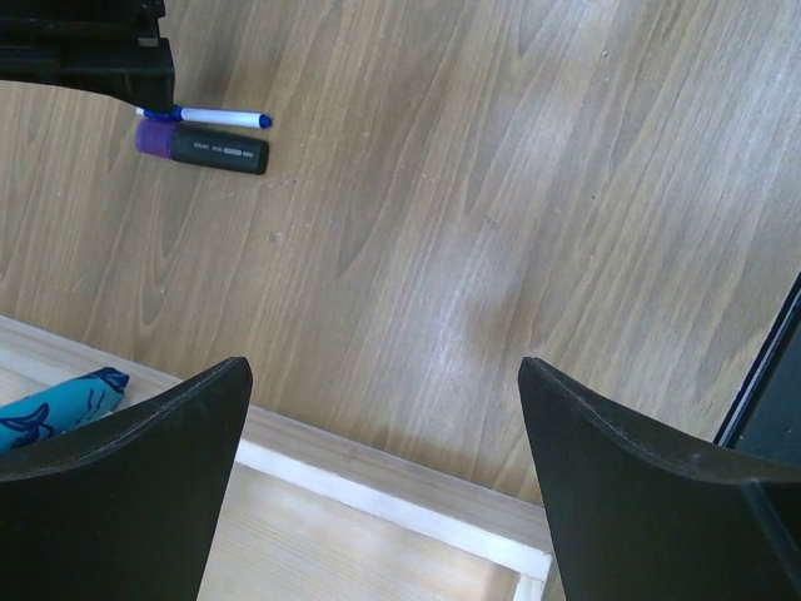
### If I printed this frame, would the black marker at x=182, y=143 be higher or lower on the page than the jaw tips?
higher

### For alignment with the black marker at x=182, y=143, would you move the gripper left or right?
left

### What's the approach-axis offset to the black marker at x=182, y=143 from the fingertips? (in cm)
roughly 23.5 cm

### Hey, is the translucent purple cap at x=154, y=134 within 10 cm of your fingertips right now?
no

